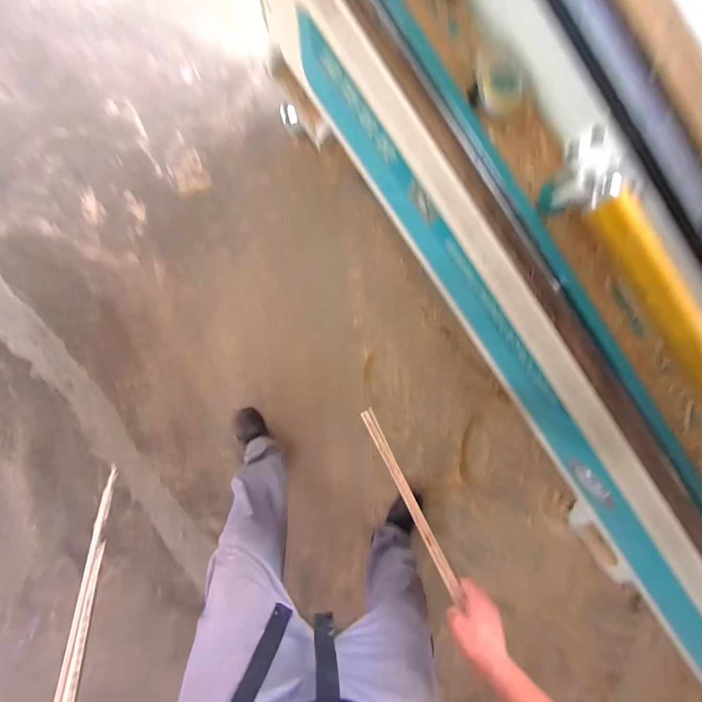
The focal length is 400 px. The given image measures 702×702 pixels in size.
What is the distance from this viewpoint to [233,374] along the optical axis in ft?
3.90

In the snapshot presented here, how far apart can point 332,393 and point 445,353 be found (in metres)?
0.36

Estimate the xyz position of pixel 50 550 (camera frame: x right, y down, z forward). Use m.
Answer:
(-0.913, 0.608, 1.208)

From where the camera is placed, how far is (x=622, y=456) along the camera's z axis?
0.68 m

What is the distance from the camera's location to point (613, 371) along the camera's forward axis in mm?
529

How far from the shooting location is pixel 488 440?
1216mm

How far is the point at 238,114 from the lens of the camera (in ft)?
3.71

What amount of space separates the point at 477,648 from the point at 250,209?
1.12m

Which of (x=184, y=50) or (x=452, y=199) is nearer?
(x=452, y=199)

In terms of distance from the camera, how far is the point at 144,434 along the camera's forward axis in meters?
1.19

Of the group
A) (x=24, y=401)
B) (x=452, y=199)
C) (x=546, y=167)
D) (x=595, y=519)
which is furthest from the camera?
(x=24, y=401)

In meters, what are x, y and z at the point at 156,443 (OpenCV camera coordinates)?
(-0.590, 0.281, 1.208)

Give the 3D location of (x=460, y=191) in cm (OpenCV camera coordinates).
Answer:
(17.1, -24.9, 61.9)

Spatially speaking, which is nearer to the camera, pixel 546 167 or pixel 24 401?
pixel 546 167

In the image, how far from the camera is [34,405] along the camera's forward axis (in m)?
1.19

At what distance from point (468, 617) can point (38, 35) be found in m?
1.71

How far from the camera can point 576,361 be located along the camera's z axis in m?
0.61

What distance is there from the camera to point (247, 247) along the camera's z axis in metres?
1.16

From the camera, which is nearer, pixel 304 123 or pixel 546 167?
pixel 546 167

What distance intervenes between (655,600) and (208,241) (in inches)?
60.74

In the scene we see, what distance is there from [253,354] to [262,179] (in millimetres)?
511

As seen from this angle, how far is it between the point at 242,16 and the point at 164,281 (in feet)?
2.48

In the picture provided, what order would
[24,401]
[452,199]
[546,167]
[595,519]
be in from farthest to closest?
[24,401]
[595,519]
[452,199]
[546,167]
